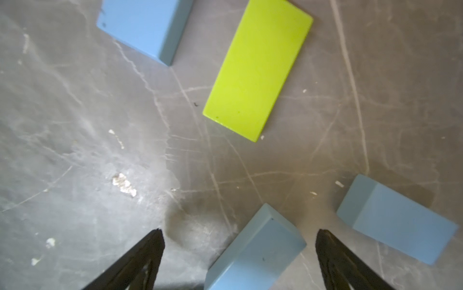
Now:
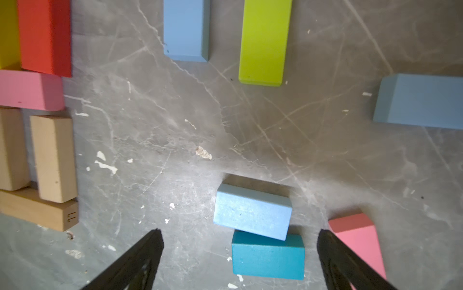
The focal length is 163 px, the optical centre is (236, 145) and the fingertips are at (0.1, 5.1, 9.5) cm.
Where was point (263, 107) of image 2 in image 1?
[226, 156]
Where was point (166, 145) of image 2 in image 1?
[67, 155]
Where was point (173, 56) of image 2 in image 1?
[114, 37]
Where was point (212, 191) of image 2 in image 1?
[122, 238]
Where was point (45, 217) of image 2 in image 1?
out of view
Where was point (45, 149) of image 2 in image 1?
out of view
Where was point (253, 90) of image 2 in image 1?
[219, 130]
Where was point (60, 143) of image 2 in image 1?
out of view
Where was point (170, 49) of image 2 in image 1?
[109, 25]
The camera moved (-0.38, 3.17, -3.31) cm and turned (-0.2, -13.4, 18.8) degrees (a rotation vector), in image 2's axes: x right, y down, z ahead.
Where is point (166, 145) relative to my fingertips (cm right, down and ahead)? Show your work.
In image 1: (67, 155)
Lens distortion: small
With the camera's turn undone = (67, 155) rotated by (0.2, 13.4, -18.8) degrees = (141, 192)
Disparity in y = 192 - 145 = 47 px
Pixels from centre = 192 - 145 = 47 px
Depth = (focal length * move down - pixels from centre * move ahead) / disparity = (163 * 3.17 - 47 * (-3.31)) / 47 = (516.71 - (-155.57)) / 47 = 672.28 / 47 = 14.3 cm
Right of the camera = (x - centre x) * depth / focal length = (166 - 236) * 14.3 / 163 = -6.1 cm
Down from the camera = (y - centre y) * depth / focal length = (145 - 145) * 14.3 / 163 = 0.0 cm
From the fingertips = (right, down, depth) - fingertips = (-6.1, 0.0, 14.3) - (0.1, 5.1, 9.5) = (-6.2, -5.1, 4.8) cm
Is that point where the fingertips would close? no
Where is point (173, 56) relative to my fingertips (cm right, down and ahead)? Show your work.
In image 1: (114, 37)
Lens distortion: small
With the camera's turn undone = (114, 37) rotated by (0.2, 13.4, -18.8) degrees = (142, 85)
Disparity in x = 142 - 173 = -31 px
Pixels from centre = 142 - 236 = -94 px
Depth = (focal length * move right - pixels from centre * move ahead) / disparity = (163 * (-0.38) - (-94) * (-3.31)) / (-31) = (-61.94 - 311.14) / (-31) = -373.08 / (-31) = 12.0 cm
Right of the camera ≈ -4.6 cm
Down from the camera ≈ -6.1 cm
From the fingertips = (right, down, depth) - fingertips = (-4.6, -6.1, 12.0) - (0.1, 5.1, 9.5) = (-4.7, -11.2, 2.5) cm
Is that point where the fingertips would close? no
